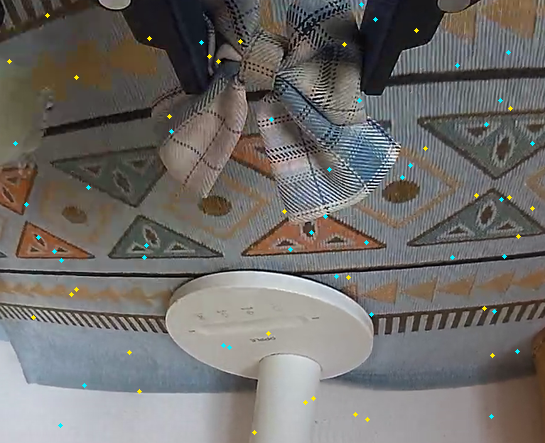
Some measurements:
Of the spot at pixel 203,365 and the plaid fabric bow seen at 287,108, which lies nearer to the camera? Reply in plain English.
Closer: the plaid fabric bow seen at 287,108
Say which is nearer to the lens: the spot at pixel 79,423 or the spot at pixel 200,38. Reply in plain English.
The spot at pixel 200,38 is nearer the lens.
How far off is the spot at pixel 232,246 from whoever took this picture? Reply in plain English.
Looks like 26.2 cm.
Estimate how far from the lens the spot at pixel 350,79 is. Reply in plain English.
I'd estimate 11.0 cm.
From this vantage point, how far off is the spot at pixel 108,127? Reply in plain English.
Maybe 20.4 cm.
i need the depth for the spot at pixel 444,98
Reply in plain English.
Estimated at 16.9 cm.
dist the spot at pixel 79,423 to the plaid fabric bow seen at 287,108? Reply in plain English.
They're about 43.4 cm apart.
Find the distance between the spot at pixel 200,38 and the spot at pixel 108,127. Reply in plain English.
It's about 12.1 cm.
